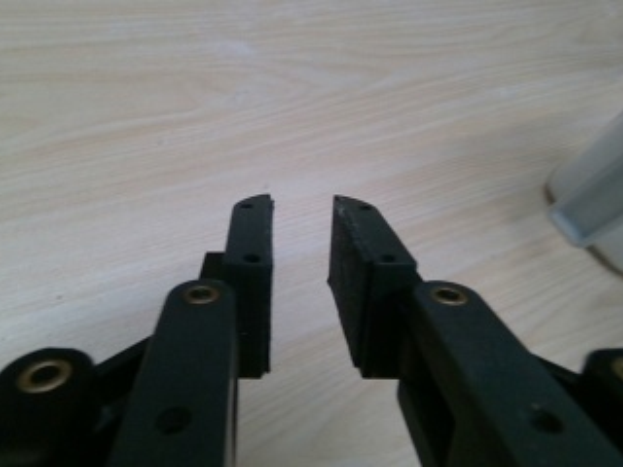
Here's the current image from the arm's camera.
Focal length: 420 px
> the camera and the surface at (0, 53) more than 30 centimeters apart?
no
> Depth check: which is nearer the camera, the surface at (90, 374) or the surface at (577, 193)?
The surface at (90, 374) is in front.
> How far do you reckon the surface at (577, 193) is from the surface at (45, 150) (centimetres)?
About 22.6 centimeters, straight-line.
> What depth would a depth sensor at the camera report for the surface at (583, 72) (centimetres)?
I'd estimate 33.6 centimeters.
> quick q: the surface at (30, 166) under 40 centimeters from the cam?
yes
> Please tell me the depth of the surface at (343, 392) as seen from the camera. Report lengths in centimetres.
About 15.3 centimeters from the camera.
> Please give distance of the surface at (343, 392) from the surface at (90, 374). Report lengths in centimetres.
approx 11.0 centimeters
